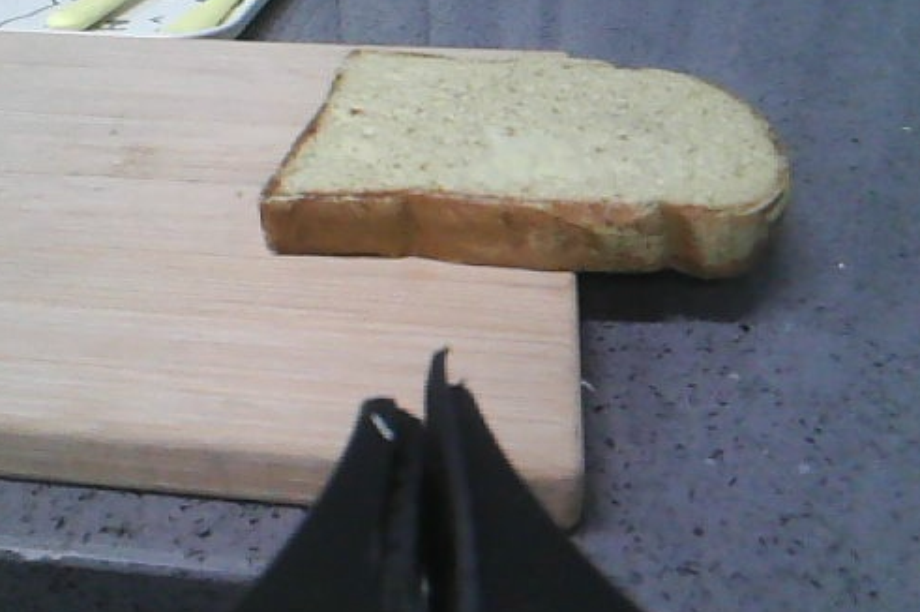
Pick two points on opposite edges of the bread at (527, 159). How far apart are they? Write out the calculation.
Actual size ≈ 14.0 cm
Endpoints: (294, 145), (788, 176)
Size in the image = √((788 − 294)² + (176 − 145)²) = 495 px
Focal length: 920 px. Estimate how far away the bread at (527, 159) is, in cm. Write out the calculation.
Depth = focal length × actual size / size in the image = 920 × 14.0 / 495 = 26.0 cm
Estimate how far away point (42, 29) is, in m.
0.46
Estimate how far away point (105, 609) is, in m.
0.19
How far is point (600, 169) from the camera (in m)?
0.26
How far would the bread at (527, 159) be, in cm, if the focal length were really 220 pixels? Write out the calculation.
Depth = focal length × actual size / size in the image = 220 × 14.0 / 495 = 6.2 cm
